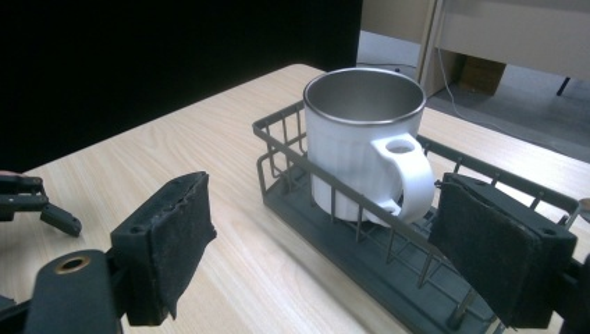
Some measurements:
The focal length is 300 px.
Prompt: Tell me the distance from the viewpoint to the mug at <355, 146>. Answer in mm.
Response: 198

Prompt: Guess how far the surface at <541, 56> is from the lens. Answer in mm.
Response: 1293

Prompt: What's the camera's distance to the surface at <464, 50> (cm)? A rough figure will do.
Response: 149

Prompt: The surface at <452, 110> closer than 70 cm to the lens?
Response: no

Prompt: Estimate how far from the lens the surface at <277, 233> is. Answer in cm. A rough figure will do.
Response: 31

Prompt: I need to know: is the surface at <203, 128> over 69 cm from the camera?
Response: no

